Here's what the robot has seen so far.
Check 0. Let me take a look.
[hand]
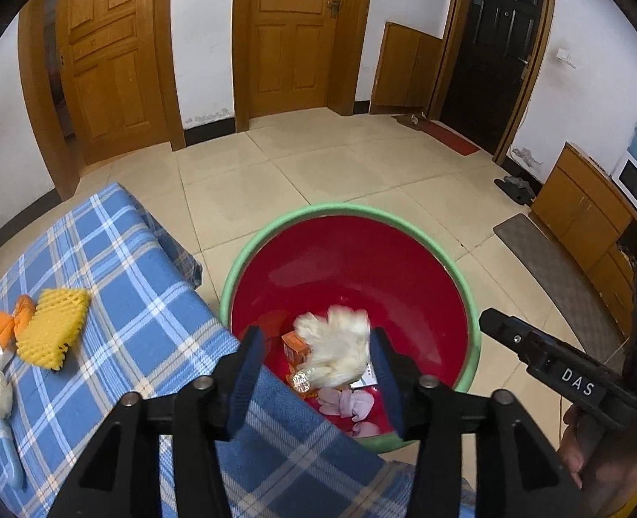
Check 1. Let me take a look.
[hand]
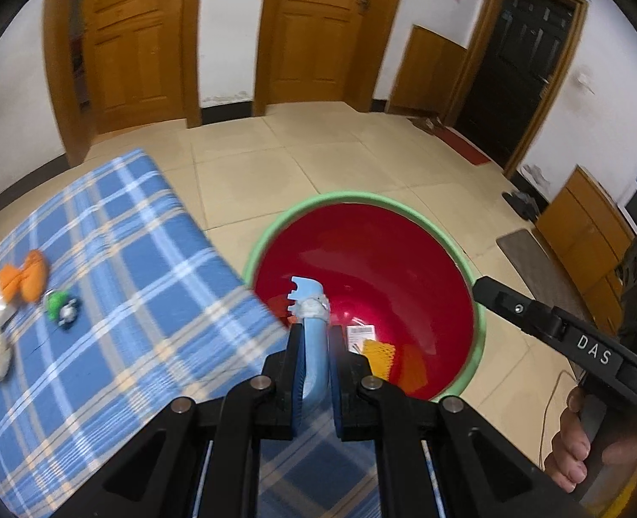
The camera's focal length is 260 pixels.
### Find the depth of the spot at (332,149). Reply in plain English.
1409 mm, roughly.

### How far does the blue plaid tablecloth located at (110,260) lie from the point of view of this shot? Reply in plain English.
The blue plaid tablecloth located at (110,260) sits about 177 mm away.

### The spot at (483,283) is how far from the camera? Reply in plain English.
About 148 mm.

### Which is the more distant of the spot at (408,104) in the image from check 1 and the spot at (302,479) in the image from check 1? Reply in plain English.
The spot at (408,104) in the image from check 1 is farther.

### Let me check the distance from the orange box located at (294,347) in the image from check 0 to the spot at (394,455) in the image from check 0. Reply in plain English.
Estimated: 433 mm.

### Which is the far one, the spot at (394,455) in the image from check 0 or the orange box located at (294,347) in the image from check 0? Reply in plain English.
The spot at (394,455) in the image from check 0 is further away.

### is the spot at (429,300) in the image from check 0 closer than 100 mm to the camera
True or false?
False

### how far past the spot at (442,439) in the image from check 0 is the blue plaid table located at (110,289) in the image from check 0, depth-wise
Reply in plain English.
Depth difference is 128 mm.

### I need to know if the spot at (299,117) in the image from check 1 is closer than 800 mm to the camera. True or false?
False

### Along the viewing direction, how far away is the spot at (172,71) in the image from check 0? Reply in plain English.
Its depth is about 1034 mm.

